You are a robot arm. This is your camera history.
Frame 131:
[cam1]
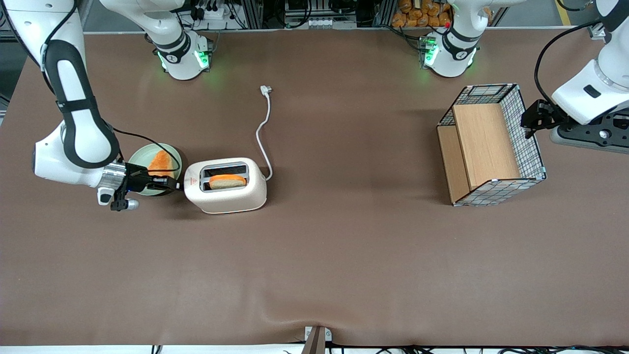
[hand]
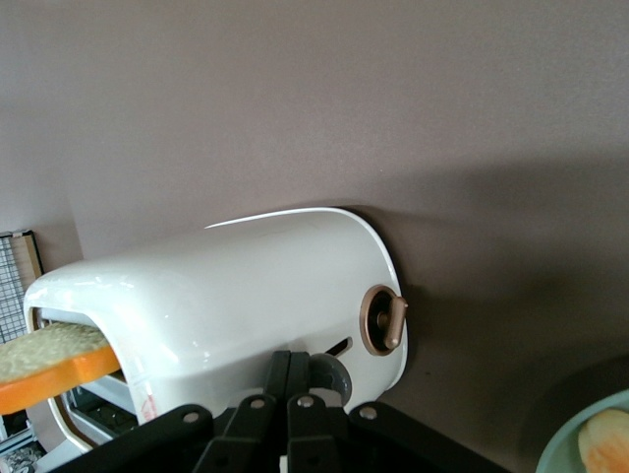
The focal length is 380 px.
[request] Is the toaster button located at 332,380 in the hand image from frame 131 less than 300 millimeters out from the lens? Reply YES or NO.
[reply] YES.
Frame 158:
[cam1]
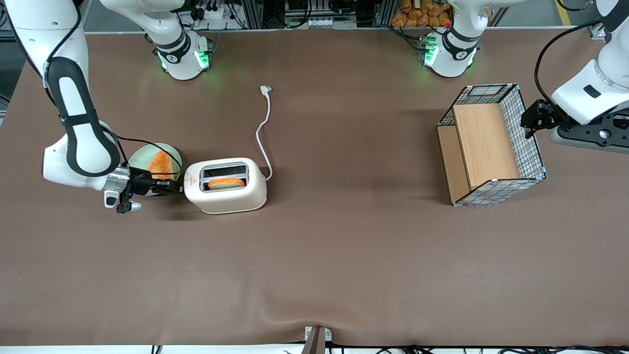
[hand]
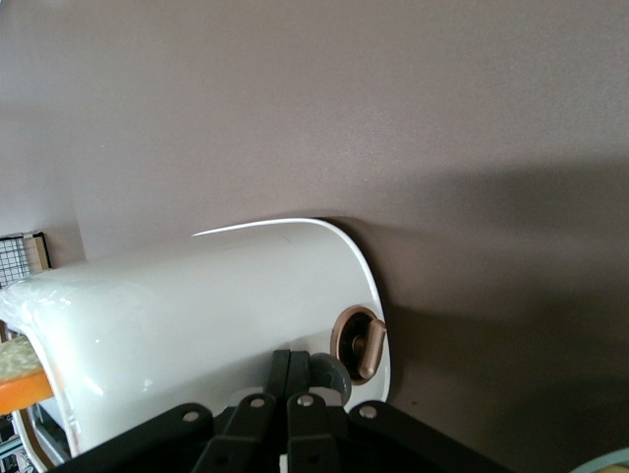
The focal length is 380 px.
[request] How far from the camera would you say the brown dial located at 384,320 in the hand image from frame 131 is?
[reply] 211 millimeters.
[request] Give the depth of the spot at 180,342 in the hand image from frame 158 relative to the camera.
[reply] 144 millimeters.
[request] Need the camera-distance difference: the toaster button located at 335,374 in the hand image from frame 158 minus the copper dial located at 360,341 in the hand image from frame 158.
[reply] -38 millimeters.
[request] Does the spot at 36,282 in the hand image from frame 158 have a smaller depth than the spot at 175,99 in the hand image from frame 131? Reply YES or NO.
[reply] YES.
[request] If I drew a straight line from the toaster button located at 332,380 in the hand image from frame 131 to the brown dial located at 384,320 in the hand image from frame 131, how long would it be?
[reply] 63 millimeters.
